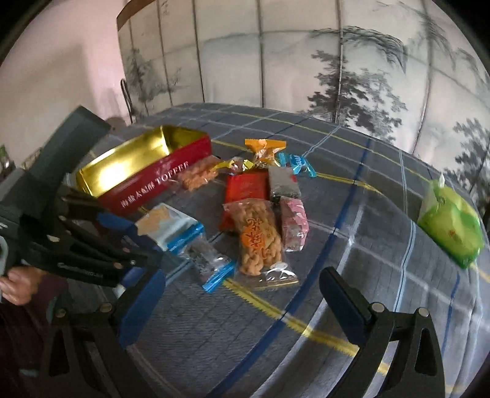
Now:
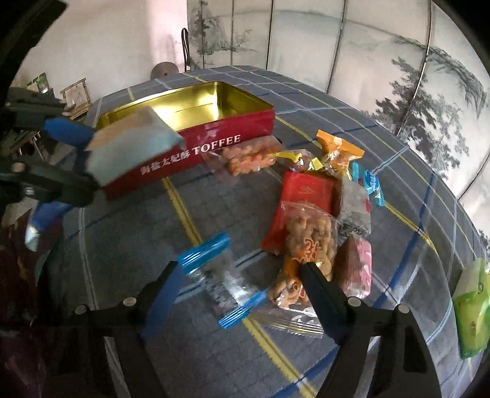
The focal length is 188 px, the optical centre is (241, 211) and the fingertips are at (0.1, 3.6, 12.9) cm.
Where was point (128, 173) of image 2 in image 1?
[112, 209]
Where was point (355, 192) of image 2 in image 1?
[281, 172]
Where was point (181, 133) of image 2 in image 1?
[143, 171]
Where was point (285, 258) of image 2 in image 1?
[239, 235]
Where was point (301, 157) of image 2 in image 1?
[234, 163]
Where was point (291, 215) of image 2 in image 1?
[232, 210]
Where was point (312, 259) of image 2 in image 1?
[258, 230]
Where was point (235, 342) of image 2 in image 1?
[219, 299]
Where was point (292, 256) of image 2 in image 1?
[242, 232]
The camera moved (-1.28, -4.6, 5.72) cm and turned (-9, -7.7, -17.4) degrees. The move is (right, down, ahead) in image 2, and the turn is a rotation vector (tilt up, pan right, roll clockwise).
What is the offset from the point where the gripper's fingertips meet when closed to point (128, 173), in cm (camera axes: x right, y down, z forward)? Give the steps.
Same point in image 1: (112, 209)
Lens distortion: too large to triangulate
Estimated depth: about 16.8 cm
Right of the camera: about -11.7 cm
Down from the camera: about -4.0 cm
Offset = (right, down, depth) - fingertips = (-11.7, -4.0, 16.8) - (0.1, 3.6, 12.9) = (-11.8, -7.6, 3.9) cm
Is that point where the fingertips would close? no
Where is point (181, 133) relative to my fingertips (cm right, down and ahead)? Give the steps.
Same point in image 1: (143, 171)
Lens distortion: too large to triangulate
Estimated depth: about 17.2 cm
Right of the camera: about -6.1 cm
Down from the camera: about -7.9 cm
Offset = (right, down, depth) - fingertips = (-6.1, -7.9, 17.2) - (0.1, 3.6, 12.9) = (-6.2, -11.5, 4.3) cm
Is that point where the fingertips would close? no
